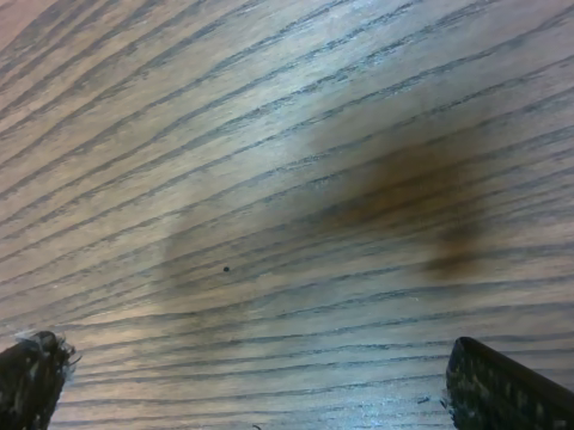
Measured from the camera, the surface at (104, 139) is 5.3 in away.
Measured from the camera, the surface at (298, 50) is 4.6 in away.
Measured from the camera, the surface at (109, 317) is 6.0 in away.
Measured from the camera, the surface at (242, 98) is 4.9 in away.
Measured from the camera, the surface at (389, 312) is 5.1 in away.
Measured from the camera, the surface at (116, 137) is 5.3 in away.
